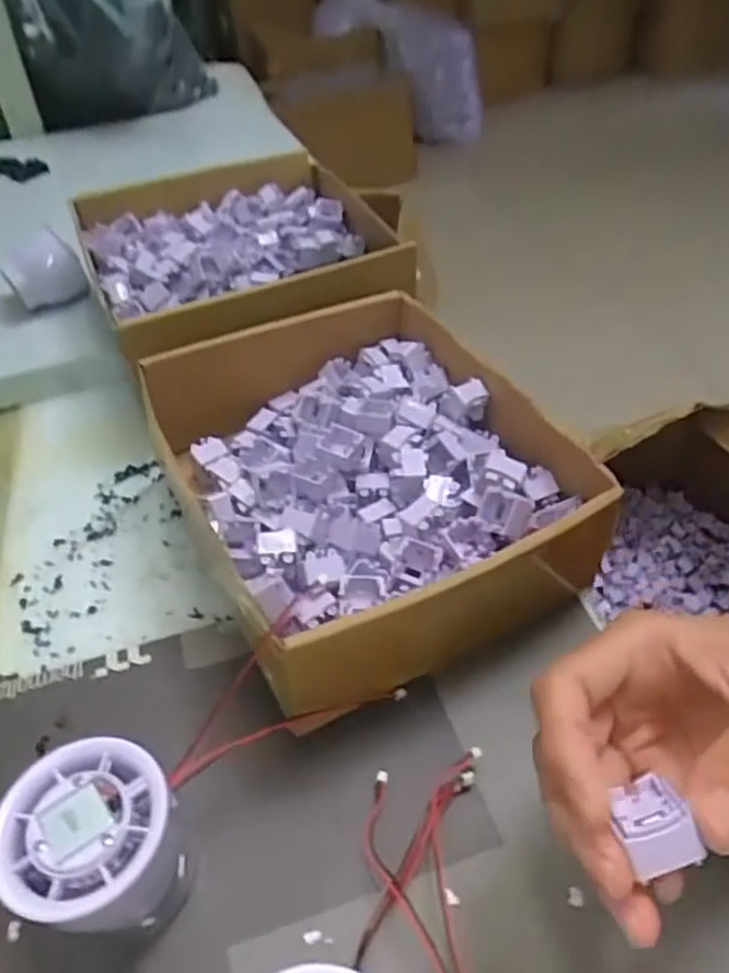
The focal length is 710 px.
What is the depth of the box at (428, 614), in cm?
37.2
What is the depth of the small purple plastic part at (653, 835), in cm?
18.6
